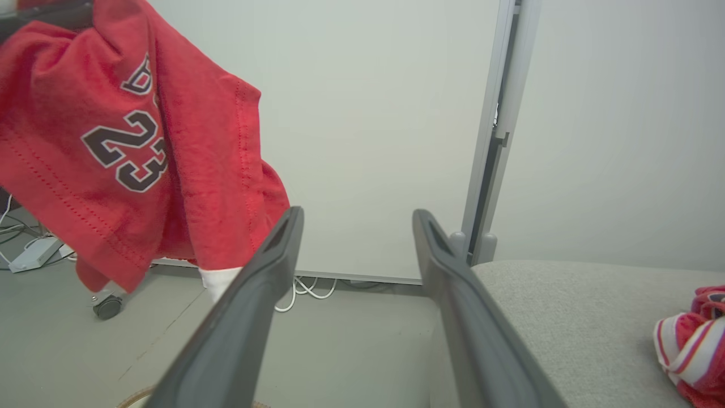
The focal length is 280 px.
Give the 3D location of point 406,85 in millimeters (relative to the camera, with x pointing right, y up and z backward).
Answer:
(102, 254, -609)

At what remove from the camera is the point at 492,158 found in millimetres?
659

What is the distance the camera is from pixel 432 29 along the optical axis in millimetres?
561

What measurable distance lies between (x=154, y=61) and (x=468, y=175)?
655mm

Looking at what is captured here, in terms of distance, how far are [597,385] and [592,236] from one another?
617 mm

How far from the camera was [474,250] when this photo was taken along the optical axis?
75.4 cm

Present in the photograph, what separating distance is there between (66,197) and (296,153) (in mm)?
588

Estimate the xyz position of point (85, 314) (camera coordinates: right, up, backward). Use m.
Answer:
(-0.786, -0.324, -0.746)

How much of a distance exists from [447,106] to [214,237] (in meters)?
0.59

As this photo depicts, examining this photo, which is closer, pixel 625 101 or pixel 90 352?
pixel 625 101

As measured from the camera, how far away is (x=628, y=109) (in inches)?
22.66

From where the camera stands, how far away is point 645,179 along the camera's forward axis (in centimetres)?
63.0

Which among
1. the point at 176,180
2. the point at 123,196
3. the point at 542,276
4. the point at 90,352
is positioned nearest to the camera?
the point at 123,196

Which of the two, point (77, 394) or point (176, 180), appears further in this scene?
point (77, 394)

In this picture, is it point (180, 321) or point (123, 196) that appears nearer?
point (123, 196)

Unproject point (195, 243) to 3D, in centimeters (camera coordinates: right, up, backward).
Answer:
(-8.8, -2.3, -14.6)

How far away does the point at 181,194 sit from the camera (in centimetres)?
15.5

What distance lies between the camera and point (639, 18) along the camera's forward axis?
19.91 inches

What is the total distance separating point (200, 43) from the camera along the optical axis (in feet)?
2.00

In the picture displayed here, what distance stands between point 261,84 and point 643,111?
2.807ft

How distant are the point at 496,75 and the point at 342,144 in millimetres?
370

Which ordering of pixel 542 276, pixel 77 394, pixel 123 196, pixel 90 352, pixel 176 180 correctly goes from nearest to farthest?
pixel 123 196 → pixel 176 180 → pixel 542 276 → pixel 77 394 → pixel 90 352

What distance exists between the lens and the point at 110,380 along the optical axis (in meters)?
0.58
